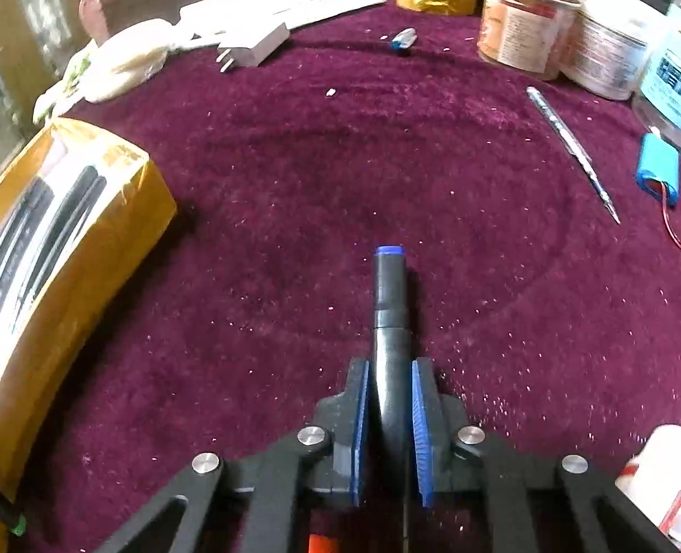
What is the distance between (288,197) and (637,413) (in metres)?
0.200

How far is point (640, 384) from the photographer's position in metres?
0.105

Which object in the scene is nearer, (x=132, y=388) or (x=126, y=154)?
(x=132, y=388)

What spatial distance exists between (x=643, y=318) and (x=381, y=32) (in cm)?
33.3

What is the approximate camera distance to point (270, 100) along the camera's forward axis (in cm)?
22.8

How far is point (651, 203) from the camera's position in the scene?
0.494ft

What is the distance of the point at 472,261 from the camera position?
14.6 centimetres

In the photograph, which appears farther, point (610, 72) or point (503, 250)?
point (610, 72)

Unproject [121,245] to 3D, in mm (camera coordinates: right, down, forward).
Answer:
(-111, -16, 148)

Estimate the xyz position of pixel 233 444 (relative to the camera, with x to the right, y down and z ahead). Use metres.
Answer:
(-0.043, 0.064, 0.118)

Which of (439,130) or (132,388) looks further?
(439,130)

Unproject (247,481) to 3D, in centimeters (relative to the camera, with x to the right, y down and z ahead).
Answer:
(-2.3, 4.6, 6.7)

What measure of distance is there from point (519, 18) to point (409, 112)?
133 millimetres

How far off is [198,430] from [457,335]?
0.113 metres

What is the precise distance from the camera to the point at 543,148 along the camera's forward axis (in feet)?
0.587

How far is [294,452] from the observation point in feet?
0.238

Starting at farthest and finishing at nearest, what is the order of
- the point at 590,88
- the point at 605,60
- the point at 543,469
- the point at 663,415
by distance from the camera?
1. the point at 590,88
2. the point at 605,60
3. the point at 663,415
4. the point at 543,469

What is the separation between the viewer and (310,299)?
0.145m

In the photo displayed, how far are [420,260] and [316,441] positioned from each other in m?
0.096

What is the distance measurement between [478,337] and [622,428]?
0.080 metres

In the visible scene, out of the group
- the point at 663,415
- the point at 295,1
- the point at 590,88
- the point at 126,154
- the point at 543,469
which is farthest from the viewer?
the point at 295,1

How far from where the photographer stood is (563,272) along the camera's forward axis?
13.7 centimetres

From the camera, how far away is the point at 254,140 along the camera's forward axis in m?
0.205
